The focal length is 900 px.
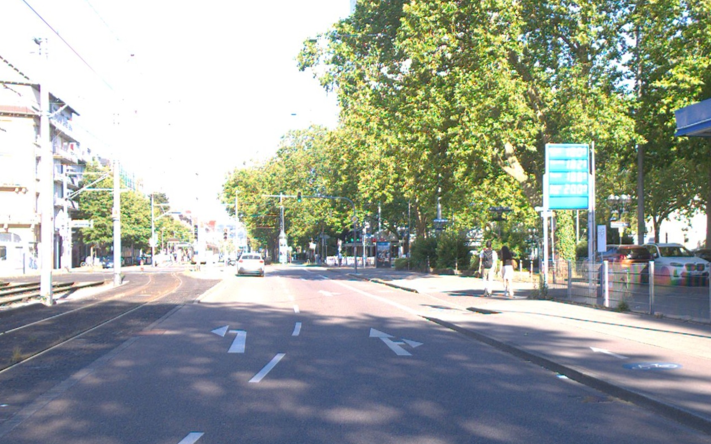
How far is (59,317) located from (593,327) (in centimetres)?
1093

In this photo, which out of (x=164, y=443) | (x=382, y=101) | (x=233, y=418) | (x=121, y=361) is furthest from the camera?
(x=382, y=101)

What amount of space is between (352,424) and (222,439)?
123 centimetres

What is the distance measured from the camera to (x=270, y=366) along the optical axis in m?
11.4

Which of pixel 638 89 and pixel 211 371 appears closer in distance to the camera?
pixel 211 371

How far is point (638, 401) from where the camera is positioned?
361 inches

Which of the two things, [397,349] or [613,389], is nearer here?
[613,389]

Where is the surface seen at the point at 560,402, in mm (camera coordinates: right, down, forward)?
(2076, 1749, 8977)

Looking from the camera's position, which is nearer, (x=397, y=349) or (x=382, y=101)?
(x=397, y=349)

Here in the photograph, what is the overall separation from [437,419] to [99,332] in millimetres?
9235

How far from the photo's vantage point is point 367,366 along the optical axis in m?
11.7

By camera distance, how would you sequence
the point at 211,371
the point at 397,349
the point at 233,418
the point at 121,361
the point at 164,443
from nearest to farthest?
the point at 164,443 → the point at 233,418 → the point at 211,371 → the point at 121,361 → the point at 397,349

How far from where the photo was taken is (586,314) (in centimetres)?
1800

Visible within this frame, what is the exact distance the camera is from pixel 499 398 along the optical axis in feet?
30.3

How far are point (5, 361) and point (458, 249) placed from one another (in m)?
46.2

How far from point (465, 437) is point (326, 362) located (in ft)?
15.9

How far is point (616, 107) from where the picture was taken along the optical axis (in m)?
40.4

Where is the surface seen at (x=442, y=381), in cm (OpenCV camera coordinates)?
(101, 177, 1039)

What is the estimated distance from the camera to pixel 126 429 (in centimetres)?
731

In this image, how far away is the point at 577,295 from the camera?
80.0 ft

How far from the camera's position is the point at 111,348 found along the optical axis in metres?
12.9

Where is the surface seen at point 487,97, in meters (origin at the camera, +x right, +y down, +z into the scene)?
(5.49, -4.96, 37.31)

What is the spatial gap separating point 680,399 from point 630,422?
97 cm
